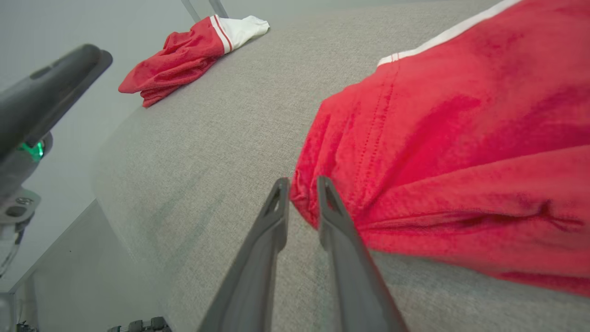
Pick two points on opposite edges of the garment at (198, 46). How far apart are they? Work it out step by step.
Real size: about 24.8 cm
Edge pixels: (129, 93), (238, 20)
Size in the image = sqrt((238 - 129)^2 + (93 - 20)^2) = 131 px
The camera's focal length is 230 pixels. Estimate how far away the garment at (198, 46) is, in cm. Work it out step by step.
Depth = focal length * real size / size in the image = 230 * 24.8 / 131 = 43.5 cm
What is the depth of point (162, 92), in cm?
40.3
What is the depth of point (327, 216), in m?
0.077
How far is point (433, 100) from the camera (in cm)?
11.2
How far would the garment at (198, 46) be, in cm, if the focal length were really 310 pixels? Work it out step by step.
Depth = focal length * real size / size in the image = 310 * 24.8 / 131 = 58.7 cm
